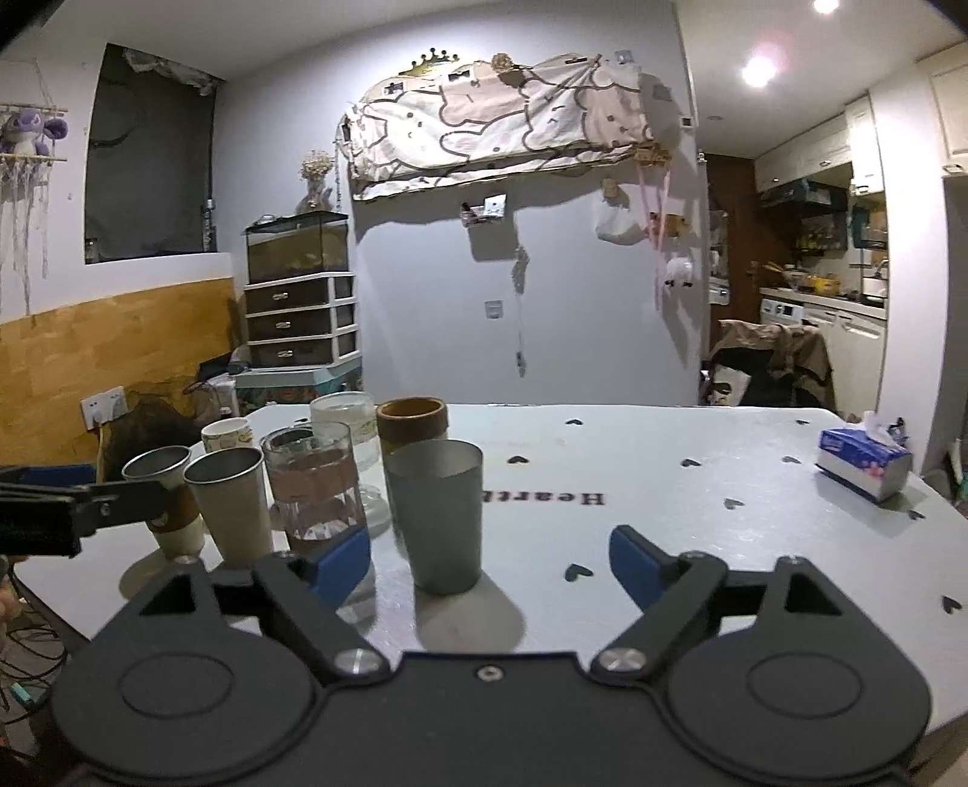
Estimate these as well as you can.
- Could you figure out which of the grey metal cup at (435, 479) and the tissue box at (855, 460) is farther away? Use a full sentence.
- Out of the grey metal cup at (435, 479) and the tissue box at (855, 460), the one further from the camera is the tissue box.
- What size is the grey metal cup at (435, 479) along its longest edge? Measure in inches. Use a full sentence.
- Based on the photo, the length of the grey metal cup at (435, 479) is estimated at 4.9 in.
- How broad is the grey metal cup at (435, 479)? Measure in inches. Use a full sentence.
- Measured across, the grey metal cup at (435, 479) comes to 2.6 in.
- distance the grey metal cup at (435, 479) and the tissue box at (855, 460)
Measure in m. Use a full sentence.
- The vector from the grey metal cup at (435, 479) to the tissue box at (855, 460) has a length of 0.489 m.
